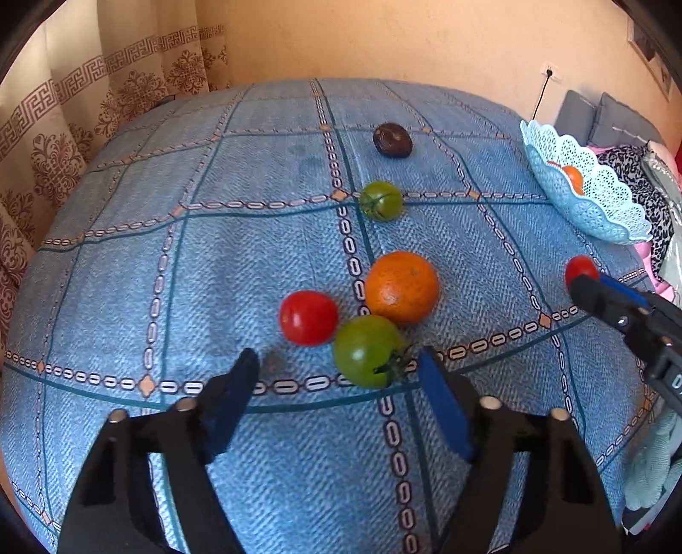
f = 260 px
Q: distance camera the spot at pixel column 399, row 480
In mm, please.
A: 95 mm
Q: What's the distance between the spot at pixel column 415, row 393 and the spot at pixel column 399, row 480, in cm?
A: 4.6 cm
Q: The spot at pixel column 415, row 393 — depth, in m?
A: 0.120 m
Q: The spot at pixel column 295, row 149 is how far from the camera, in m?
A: 0.231 m
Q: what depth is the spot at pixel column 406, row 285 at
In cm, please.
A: 12.2 cm
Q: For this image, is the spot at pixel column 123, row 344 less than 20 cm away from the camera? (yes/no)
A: Yes
